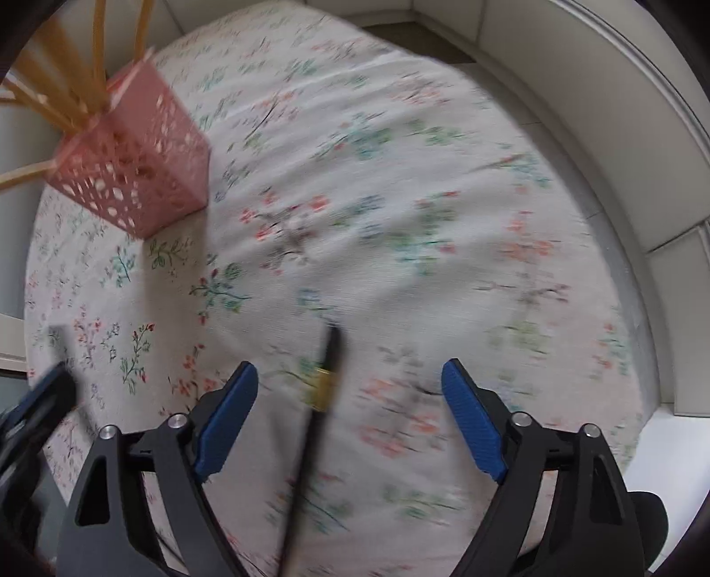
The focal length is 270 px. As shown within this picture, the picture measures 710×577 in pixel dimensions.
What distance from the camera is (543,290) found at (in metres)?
0.12

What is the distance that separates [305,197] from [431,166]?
0.08 meters

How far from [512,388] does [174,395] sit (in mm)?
188

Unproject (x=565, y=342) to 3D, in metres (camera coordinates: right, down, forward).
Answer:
(0.118, 0.027, 0.114)

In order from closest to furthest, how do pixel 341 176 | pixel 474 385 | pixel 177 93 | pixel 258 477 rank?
pixel 474 385
pixel 258 477
pixel 341 176
pixel 177 93

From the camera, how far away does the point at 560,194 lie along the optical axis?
5.20 inches

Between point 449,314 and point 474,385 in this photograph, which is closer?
point 474,385

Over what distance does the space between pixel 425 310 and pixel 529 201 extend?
0.319ft

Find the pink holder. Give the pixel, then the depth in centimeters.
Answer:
(133, 178), 10.6 centimeters

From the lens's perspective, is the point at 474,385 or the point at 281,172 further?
the point at 281,172

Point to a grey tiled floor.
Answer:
(599, 209)

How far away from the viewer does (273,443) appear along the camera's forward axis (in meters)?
0.12

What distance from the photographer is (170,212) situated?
0.484 feet

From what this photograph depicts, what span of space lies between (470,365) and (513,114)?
0.623 feet

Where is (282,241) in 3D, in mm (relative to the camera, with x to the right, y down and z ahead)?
(-37, -29, 144)

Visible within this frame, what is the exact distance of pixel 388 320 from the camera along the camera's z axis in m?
0.13

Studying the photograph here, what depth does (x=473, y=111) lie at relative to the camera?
0.501ft

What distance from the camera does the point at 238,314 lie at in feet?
0.45

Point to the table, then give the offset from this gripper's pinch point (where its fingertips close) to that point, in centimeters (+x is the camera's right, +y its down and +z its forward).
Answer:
[444, 200], offset (5.1, -8.8, 1.0)

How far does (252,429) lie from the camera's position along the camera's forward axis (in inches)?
4.84
